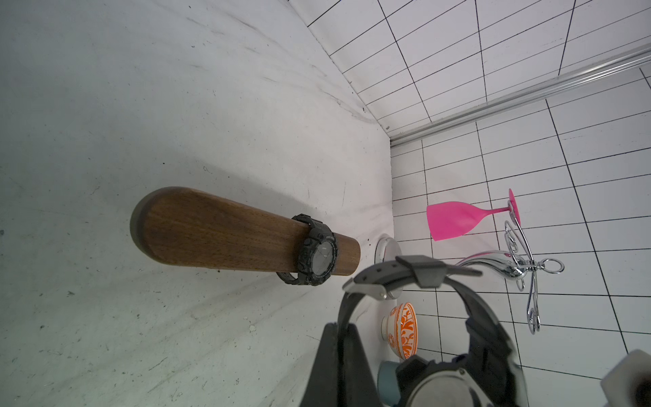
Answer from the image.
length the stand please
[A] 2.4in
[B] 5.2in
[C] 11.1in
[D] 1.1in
B
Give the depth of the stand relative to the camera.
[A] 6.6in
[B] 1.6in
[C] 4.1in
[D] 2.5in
A
